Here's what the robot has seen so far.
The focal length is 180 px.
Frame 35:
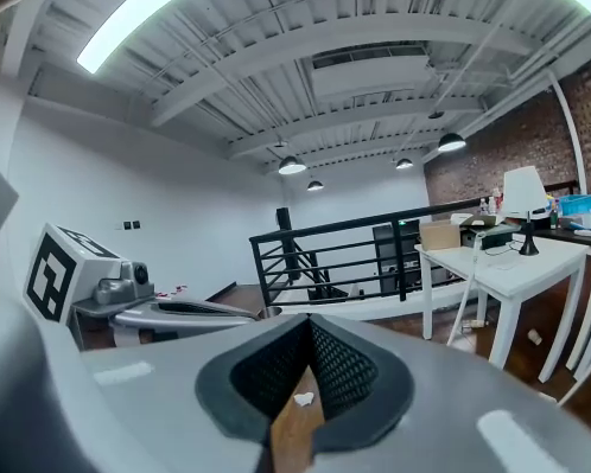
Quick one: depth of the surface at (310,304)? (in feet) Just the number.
6.0

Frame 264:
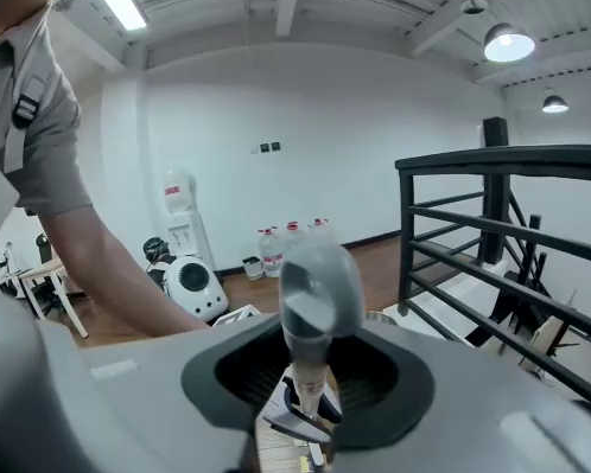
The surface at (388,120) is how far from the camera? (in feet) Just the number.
5.7

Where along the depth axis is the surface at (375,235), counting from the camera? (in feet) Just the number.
7.2

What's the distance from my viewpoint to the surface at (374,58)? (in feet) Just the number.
4.8

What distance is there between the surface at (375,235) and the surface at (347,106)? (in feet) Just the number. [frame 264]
5.3

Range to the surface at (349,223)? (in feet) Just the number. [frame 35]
5.1

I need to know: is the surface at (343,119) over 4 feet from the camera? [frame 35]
Yep

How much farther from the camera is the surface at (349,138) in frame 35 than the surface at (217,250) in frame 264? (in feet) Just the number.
6.4

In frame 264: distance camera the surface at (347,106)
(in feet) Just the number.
5.4

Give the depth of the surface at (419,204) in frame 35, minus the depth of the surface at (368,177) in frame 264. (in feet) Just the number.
9.5

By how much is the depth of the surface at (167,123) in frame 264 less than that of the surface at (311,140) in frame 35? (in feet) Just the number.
7.9

